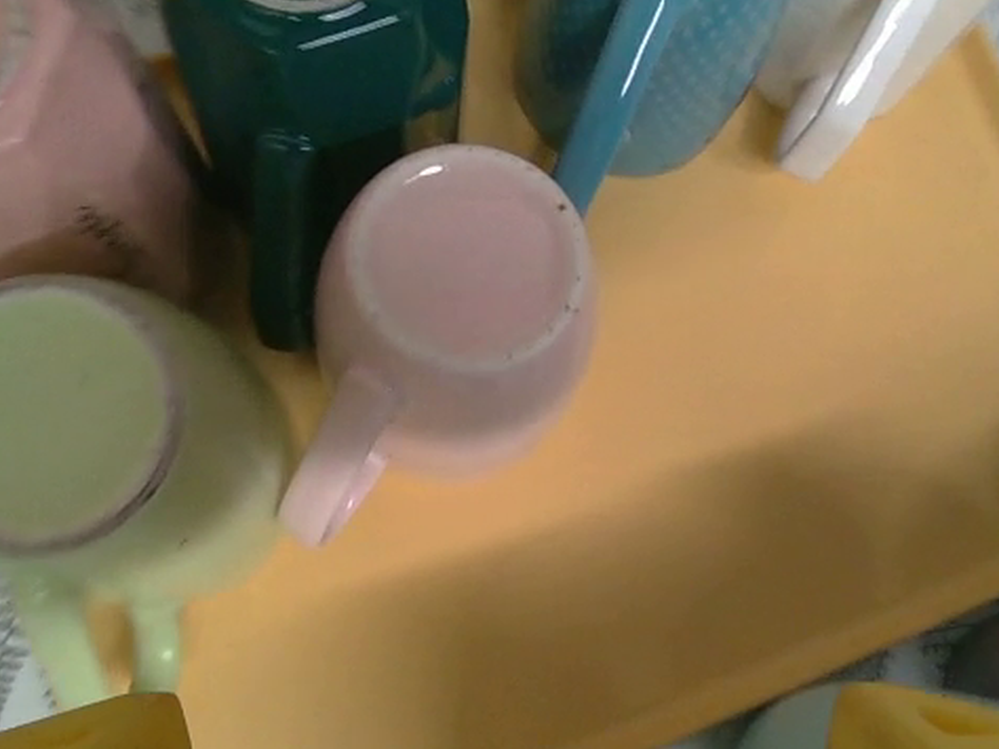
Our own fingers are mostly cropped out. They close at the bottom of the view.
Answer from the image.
<question>From the jaws, how far left or right is the yellow tray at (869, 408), in centimetres? A rough figure will do.</question>
<answer>right 13</answer>
<question>Which direction and how far sideways to align the fingertips with the light blue mug at (652, 13), in centimetres? A rough figure will do.</question>
<answer>right 4</answer>
<question>Given the gripper's current pointing direction, how far ahead of the fingertips is the light blue mug at (652, 13), in centimetres? A rough figure will do.</question>
<answer>17</answer>
<question>Looking through the gripper camera, what's the vertical distance between the gripper's aim line and the light blue mug at (652, 13), in centimetres? A rough figure will do.</question>
<answer>up 8</answer>
